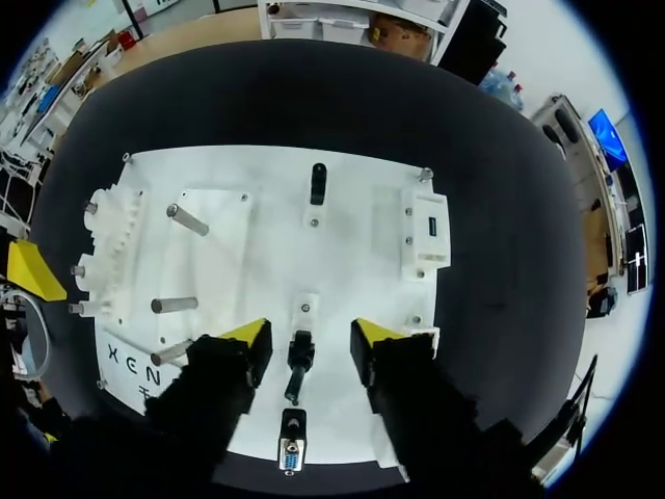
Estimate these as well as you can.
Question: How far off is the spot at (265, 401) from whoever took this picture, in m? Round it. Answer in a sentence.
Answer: In camera coordinates, the spot at (265, 401) has a depth of 0.11 metres.

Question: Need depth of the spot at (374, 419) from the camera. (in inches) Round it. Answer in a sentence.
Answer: The spot at (374, 419) appears at a camera distance of 4 inches.

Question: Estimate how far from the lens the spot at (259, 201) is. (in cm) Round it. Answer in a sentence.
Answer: In camera coordinates, the spot at (259, 201) has a depth of 14 centimetres.

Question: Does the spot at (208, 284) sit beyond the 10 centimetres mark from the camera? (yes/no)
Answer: Yes.

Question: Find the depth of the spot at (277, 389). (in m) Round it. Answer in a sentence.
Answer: In camera coordinates, the spot at (277, 389) has a depth of 0.12 metres.

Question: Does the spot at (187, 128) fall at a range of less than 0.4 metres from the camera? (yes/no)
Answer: Yes.

